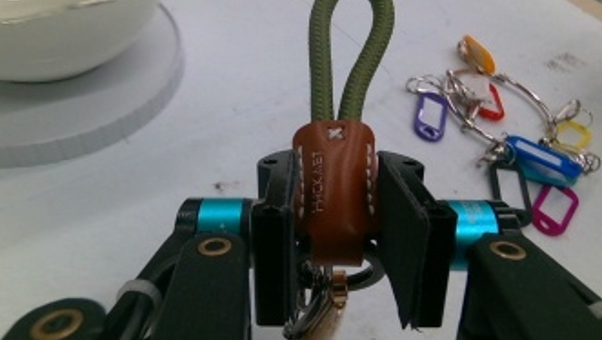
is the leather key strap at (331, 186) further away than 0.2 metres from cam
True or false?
false
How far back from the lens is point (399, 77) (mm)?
299 millimetres
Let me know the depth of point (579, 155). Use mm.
275 millimetres
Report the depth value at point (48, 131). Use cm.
19.1 centimetres
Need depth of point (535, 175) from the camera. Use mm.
253 millimetres
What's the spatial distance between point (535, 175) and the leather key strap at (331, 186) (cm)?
21.4 centimetres
